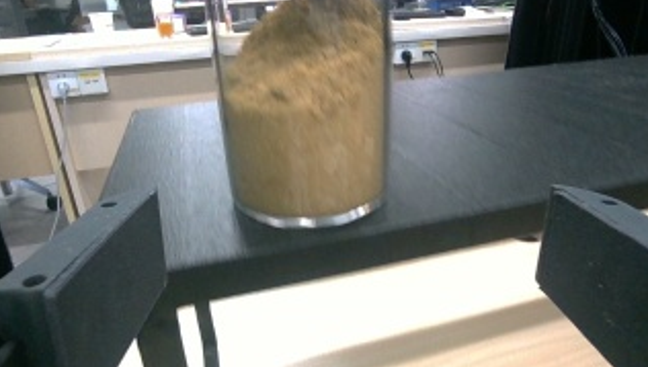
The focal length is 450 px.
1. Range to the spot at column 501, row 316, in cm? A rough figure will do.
43 cm
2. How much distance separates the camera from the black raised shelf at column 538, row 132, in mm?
313 mm
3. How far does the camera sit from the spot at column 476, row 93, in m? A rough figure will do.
0.42 m
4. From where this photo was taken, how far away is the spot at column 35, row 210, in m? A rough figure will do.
2.07 m
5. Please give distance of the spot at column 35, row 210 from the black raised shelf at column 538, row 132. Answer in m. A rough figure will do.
2.33 m
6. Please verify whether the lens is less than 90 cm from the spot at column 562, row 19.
no
